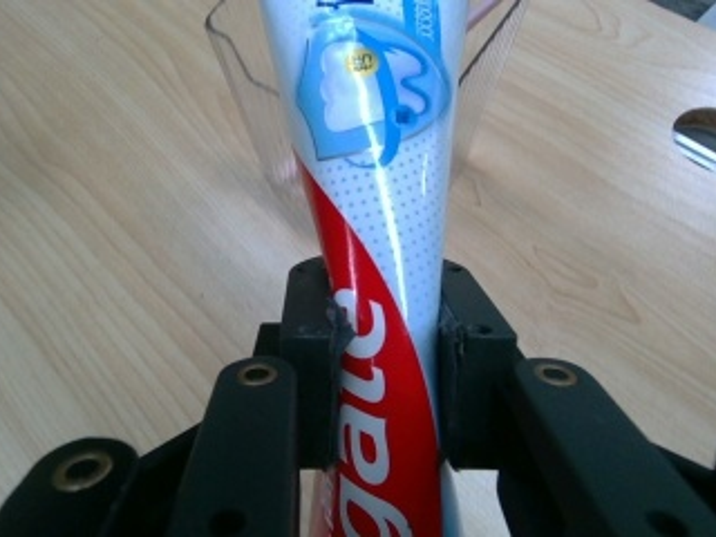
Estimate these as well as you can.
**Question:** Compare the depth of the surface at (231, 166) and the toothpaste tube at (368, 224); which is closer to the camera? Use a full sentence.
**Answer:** Between the surface at (231, 166) and the toothpaste tube at (368, 224), the lens is nearest to the toothpaste tube at (368, 224).

